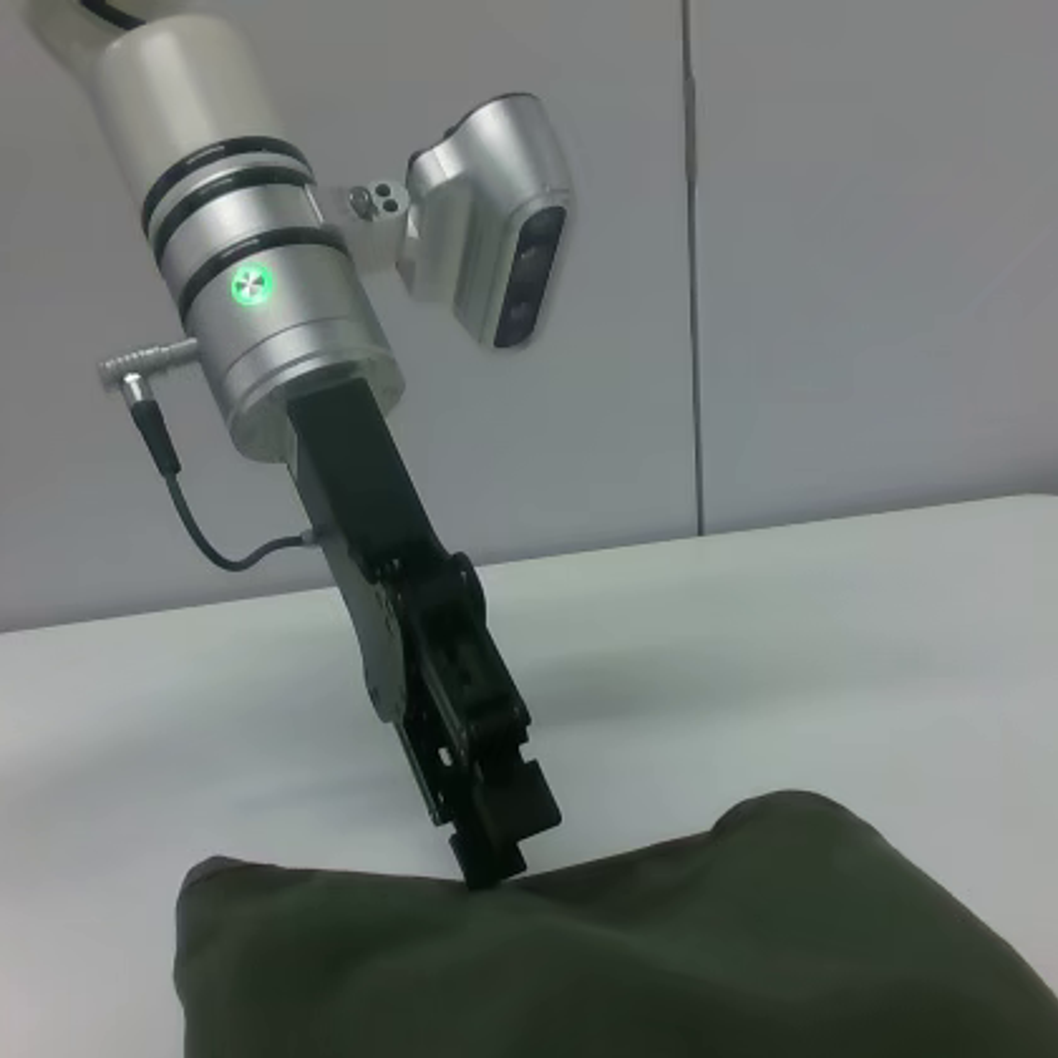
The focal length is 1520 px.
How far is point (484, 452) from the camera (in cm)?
77.4
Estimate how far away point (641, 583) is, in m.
0.74
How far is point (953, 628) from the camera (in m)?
0.66
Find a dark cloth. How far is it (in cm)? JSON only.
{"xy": [746, 1013], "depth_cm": 38.5}
